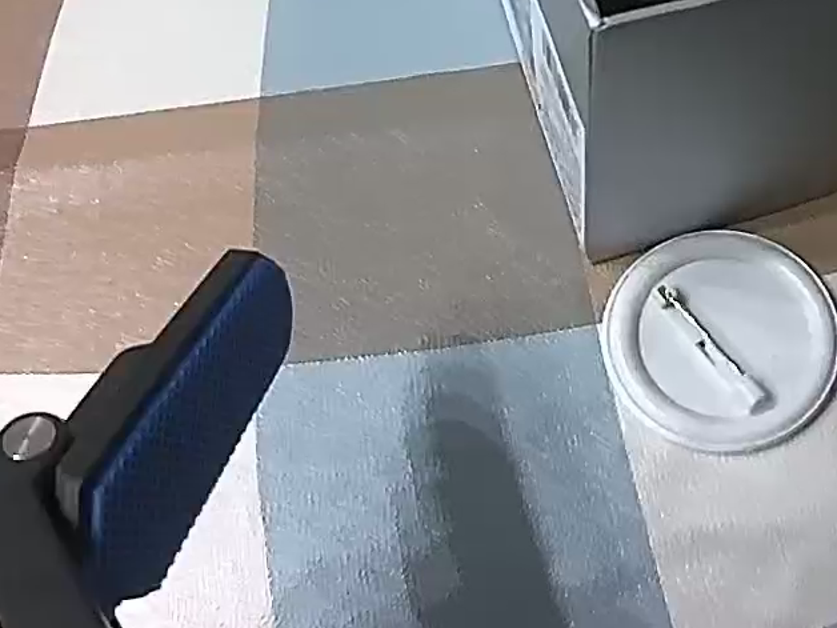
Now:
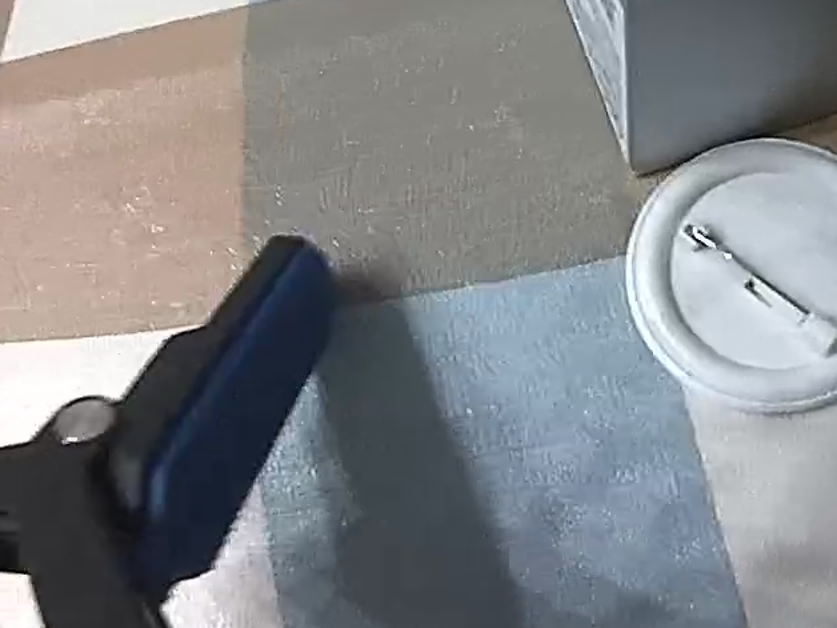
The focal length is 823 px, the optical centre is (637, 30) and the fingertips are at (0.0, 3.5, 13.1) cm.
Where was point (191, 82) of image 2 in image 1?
[206, 160]
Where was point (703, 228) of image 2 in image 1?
[672, 293]
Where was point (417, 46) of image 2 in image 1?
[408, 144]
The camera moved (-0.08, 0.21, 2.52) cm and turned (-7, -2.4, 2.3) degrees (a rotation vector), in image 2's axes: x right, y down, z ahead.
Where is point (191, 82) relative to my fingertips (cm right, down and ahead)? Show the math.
In image 1: (206, 160)
Lens distortion: large, but it has little effect on this depth
With the camera's turn undone = (206, 160) rotated by (7, 2.4, -2.3) degrees = (257, 73)
Shift in x = 257 - 191 = 66 px
Pixels from centre = 257 - 637 = -380 px
Depth = (focal length * move right - pixels from centre * move ahead) / shift = (823 * (-0.08) - (-380) * 2.52) / 66 = (-65.84 - (-957.6)) / 66 = 891.76 / 66 = 13.5 cm
Right of the camera ~ -8.2 cm
Down from the camera ~ 1.0 cm
Offset = (right, down, depth) - fingertips = (-8.2, 1.0, 13.5) - (0.0, 3.5, 13.1) = (-8.2, -2.5, 0.4) cm
Between the fingers? no
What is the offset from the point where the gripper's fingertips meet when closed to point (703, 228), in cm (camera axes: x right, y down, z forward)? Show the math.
In image 1: (672, 293)
Lens distortion: too large to triangulate
Depth by eye ~ 11.9 cm
Right of the camera = (x - centre x) * depth / focal length = (703 - 637) * 11.9 / 823 = 1.0 cm
Down from the camera = (y - centre y) * depth / focal length = (228 - 30) * 11.9 / 823 = 2.9 cm
Offset = (right, down, depth) - fingertips = (1.0, 2.9, 11.9) - (0.0, 3.5, 13.1) = (1.0, -0.6, -1.2) cm
Between the fingers? yes
